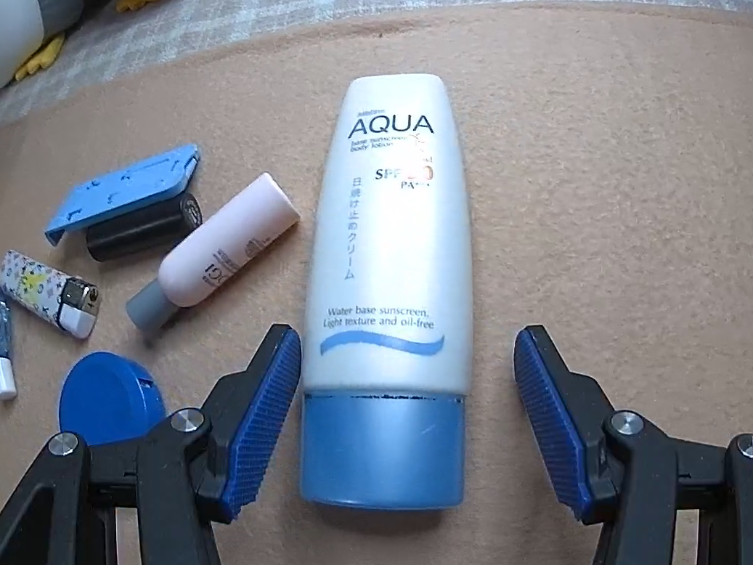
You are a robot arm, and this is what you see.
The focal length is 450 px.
[request] the sunscreen tube how wide
Give it in meters.
[reply] 0.045 m
